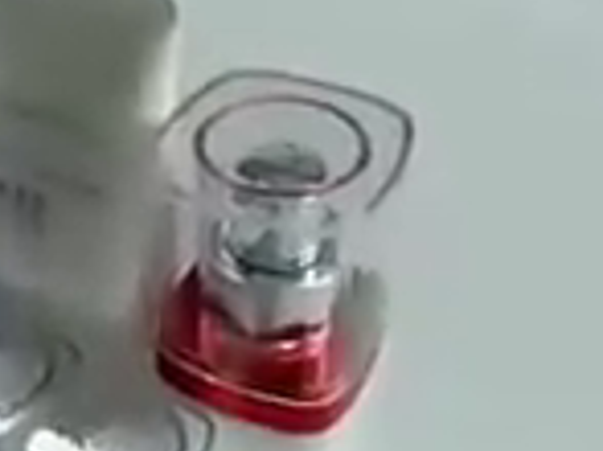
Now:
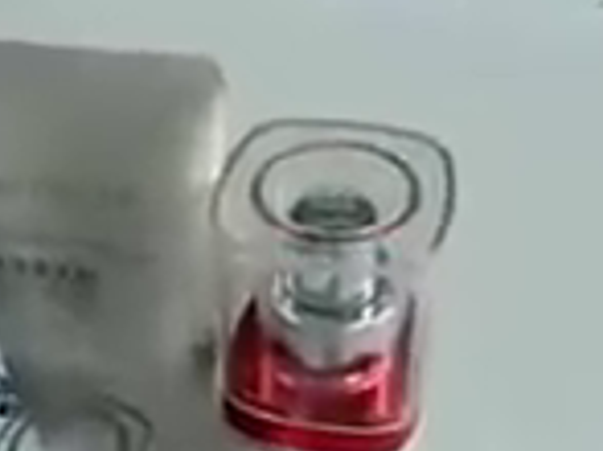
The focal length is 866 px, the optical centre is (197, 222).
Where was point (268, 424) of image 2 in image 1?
[196, 379]
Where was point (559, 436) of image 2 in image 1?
out of view
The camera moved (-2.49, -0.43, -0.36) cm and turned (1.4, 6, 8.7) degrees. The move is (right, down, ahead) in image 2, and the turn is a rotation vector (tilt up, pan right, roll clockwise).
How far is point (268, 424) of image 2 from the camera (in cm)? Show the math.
Same point in image 1: (196, 379)
Lens distortion: small
Corrected for the turn = (196, 379) rotated by (-1.4, -6, -8.7) degrees = (131, 407)
Parallax in x = 131 - 268 = -137 px
Pixels from centre = 131 - 197 = -66 px
Depth = (focal length * move right - pixels from centre * move ahead) / parallax = (866 * (-2.49) - (-66) * (-0.36)) / (-137) = (-2156.34 - 23.76) / (-137) = -2180.1 / (-137) = 15.9 cm
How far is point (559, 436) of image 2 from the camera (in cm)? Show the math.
Same point in image 1: out of view, so can't triangulate
Depth by eye ~ 28.6 cm
